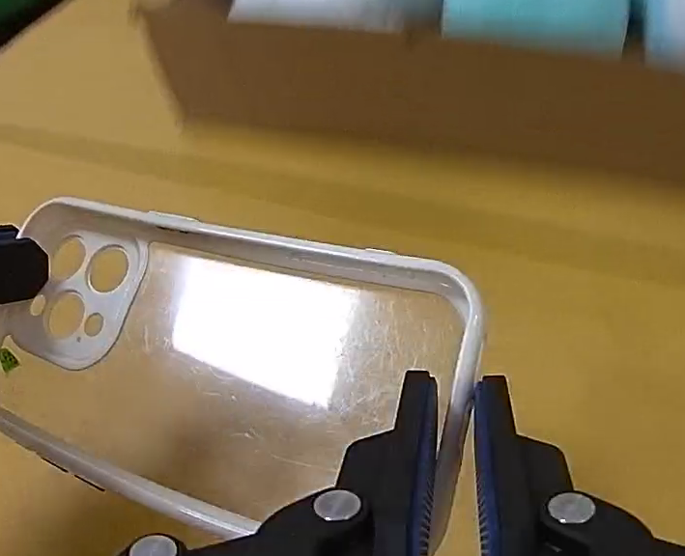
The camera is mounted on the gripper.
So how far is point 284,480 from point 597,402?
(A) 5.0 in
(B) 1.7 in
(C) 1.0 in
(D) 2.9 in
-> A
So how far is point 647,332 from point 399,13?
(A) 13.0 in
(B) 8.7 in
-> B
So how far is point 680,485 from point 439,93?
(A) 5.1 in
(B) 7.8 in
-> B
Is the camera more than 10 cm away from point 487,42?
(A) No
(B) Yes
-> B
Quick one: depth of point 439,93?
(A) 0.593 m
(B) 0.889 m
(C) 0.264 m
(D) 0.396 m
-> C
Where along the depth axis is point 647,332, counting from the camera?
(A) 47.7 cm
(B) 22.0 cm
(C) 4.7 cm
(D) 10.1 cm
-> B
